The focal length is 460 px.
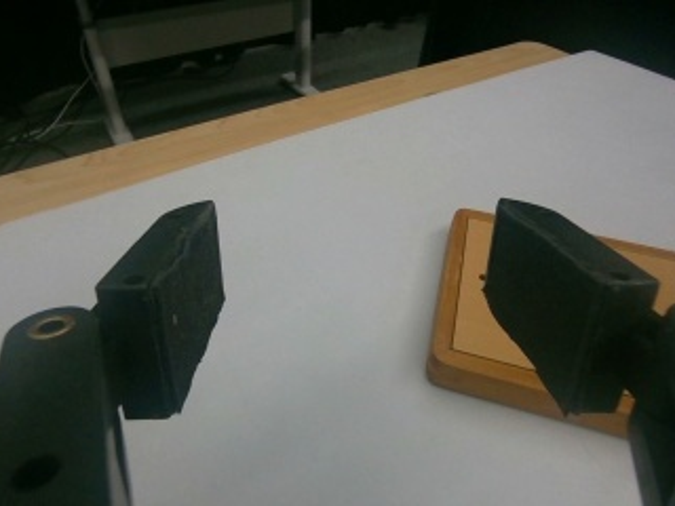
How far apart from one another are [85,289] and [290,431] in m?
0.15

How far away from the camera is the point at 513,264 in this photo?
0.10 m

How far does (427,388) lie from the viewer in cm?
22.3

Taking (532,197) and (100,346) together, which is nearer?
(100,346)

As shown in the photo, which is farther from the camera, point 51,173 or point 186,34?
point 186,34

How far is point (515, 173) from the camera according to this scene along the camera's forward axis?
1.201 feet

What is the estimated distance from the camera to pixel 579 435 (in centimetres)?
21.1

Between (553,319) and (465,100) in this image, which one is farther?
(465,100)

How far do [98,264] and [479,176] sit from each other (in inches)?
11.00

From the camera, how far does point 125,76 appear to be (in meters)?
1.88

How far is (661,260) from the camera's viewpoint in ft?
0.88

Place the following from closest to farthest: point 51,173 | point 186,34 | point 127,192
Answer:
point 127,192, point 51,173, point 186,34

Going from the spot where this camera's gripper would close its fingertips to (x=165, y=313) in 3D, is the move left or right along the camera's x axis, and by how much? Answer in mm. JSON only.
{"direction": "left", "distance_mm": 31}

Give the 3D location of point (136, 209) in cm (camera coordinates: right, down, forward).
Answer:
(-13.8, -3.0, 31.1)

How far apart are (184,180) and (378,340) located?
7.64 inches

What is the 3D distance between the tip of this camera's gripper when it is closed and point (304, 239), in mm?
191

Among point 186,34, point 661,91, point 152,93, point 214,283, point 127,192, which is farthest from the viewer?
point 152,93

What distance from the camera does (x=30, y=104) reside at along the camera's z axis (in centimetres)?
168.4

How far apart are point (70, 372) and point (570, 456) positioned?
0.21 meters

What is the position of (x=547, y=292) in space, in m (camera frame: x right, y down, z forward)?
(0.040, 0.007, 0.088)

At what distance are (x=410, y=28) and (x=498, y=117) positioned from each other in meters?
2.57

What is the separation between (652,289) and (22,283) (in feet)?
0.97

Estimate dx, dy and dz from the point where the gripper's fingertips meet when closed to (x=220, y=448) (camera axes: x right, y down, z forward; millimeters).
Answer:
(-53, 89, 89)

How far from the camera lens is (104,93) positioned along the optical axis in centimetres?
146.3

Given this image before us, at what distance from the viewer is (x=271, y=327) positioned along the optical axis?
0.802ft

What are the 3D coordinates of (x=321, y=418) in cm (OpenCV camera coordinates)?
(-0.7, 7.6, 20.9)

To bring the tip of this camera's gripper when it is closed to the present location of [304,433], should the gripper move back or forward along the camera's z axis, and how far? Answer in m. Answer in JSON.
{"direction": "forward", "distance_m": 0.096}
